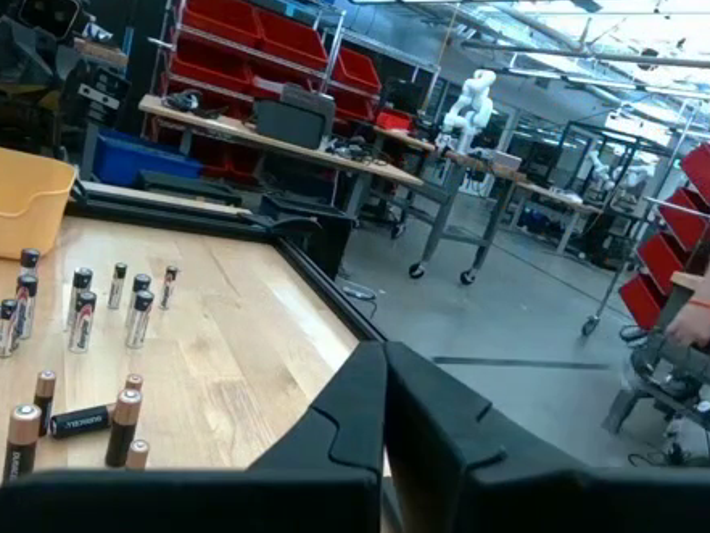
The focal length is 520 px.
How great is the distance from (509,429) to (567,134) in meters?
5.84

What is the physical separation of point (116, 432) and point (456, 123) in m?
3.63

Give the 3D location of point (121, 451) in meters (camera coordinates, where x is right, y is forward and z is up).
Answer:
(-0.138, 0.296, -0.109)

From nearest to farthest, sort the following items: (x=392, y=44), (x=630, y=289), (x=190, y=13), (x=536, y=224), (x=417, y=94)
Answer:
(x=190, y=13) → (x=630, y=289) → (x=417, y=94) → (x=392, y=44) → (x=536, y=224)

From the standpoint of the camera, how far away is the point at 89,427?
0.31 meters

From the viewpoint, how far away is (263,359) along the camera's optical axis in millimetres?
467

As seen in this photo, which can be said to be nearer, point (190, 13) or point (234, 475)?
point (234, 475)

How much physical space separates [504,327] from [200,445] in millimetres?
3419

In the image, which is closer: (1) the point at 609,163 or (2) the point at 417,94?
(2) the point at 417,94

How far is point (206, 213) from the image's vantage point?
78.9cm

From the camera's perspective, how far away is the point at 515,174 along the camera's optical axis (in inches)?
152.32

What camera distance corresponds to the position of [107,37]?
258.3 centimetres

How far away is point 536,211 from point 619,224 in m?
0.88

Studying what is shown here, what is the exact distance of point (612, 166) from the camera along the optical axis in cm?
528.8

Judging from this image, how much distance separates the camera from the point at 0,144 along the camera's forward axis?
58.0 cm

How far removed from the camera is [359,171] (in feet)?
10.69

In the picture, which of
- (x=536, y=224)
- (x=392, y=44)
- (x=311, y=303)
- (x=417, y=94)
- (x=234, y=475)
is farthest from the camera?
(x=536, y=224)

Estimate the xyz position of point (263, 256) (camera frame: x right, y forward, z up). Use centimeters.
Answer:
(-13.2, 73.4, 1.4)

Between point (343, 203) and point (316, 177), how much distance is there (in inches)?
10.27

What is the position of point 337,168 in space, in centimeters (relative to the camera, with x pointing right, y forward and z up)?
(-11.5, 323.4, 61.0)

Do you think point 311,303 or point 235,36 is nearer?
point 311,303

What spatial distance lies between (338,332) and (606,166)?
5508 millimetres

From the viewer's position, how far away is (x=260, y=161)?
3.49 metres
